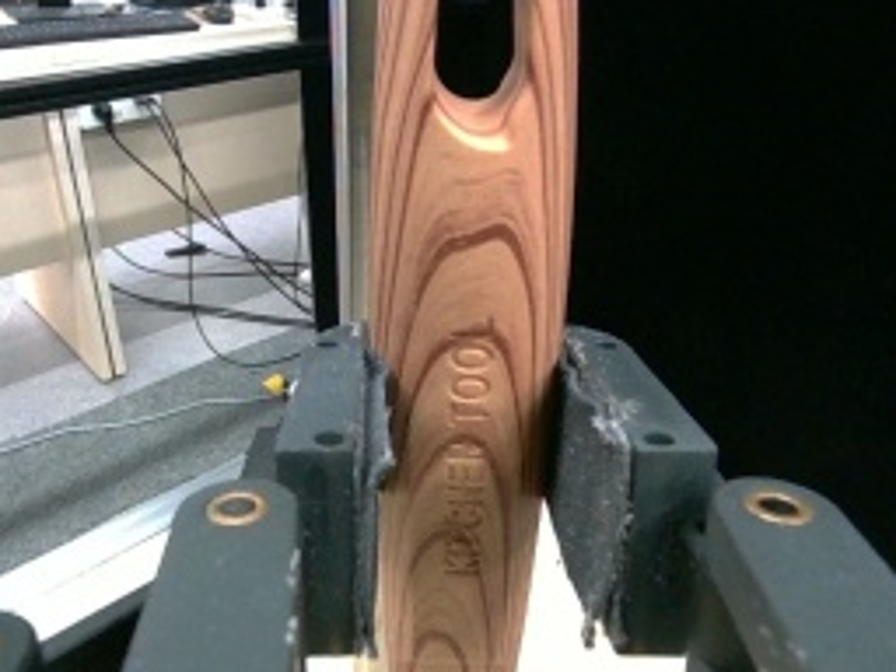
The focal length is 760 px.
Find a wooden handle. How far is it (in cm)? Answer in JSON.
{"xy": [474, 155], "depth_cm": 9.0}
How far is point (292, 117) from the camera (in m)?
1.837
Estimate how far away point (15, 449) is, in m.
1.620
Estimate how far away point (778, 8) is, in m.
0.869
